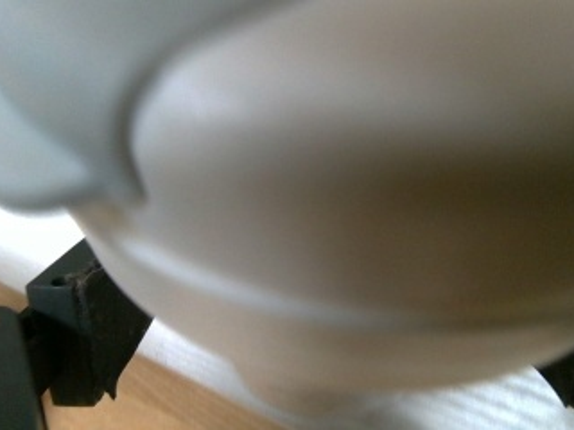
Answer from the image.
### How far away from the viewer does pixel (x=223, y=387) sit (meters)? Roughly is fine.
Somewhere near 0.10 meters.

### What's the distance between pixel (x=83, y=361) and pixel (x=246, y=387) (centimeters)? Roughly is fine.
4 centimeters or so.

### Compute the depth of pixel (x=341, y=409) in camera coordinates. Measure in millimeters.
I'd say 94 millimeters.

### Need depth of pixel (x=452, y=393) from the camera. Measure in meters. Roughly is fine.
Looks like 0.09 meters.

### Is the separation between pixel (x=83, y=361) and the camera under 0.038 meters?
no

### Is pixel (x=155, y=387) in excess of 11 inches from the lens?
no

